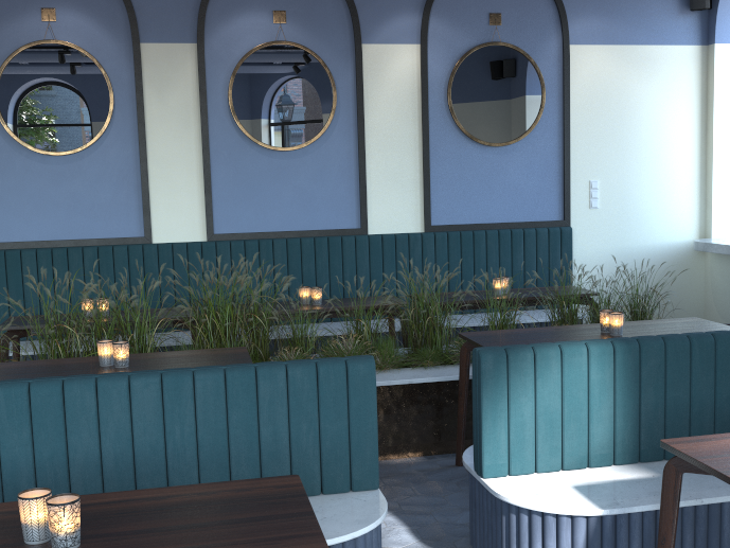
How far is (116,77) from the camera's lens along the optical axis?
7258 mm

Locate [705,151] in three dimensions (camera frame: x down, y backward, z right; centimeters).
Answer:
(-109, -826, 301)

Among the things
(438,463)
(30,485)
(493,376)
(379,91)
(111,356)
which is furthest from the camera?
(379,91)

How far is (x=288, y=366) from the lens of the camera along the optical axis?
341 cm

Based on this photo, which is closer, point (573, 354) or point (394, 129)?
point (573, 354)

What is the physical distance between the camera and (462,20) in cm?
773

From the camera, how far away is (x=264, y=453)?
11.2 ft

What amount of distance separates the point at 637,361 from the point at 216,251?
14.6 feet

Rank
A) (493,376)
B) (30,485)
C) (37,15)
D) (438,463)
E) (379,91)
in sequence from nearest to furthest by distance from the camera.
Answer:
(30,485), (493,376), (438,463), (37,15), (379,91)

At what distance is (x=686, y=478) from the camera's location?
3.50 metres

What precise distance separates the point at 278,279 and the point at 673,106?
3.76 m

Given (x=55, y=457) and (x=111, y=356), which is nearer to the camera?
(x=55, y=457)

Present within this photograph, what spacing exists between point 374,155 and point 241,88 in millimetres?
1184

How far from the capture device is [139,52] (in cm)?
725

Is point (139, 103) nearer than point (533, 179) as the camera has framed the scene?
Yes

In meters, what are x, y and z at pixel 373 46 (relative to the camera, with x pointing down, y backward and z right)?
(-1.83, -7.61, 0.07)

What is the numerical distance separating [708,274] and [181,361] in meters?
5.47

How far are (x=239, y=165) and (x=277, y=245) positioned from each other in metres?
0.69

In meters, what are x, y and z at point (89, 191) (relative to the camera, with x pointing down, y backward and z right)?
(-0.63, -7.30, -2.11)

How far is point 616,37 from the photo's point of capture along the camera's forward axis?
801 cm

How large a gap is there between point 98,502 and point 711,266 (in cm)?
688

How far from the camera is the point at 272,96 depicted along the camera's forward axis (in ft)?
24.6

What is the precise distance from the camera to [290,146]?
7550 millimetres
